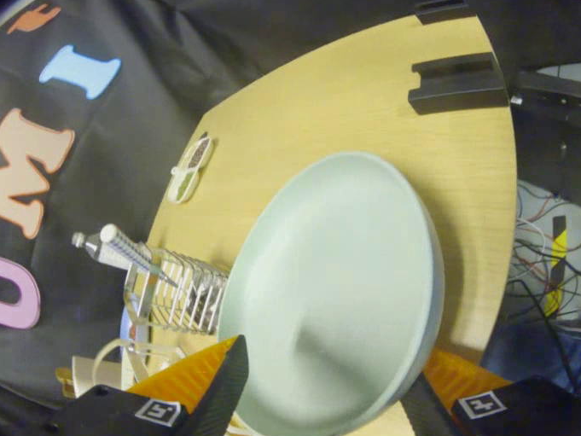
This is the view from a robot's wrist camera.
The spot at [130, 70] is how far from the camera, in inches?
Estimated at 29.0 in.
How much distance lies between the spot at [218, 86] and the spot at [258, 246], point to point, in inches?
About 37.7 in apart.
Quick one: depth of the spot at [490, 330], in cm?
11.2 cm or so.
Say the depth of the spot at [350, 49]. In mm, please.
Roughly 359 mm from the viewpoint.
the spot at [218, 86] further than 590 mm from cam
yes
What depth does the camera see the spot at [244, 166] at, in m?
The spot at [244, 166] sits about 0.426 m away.
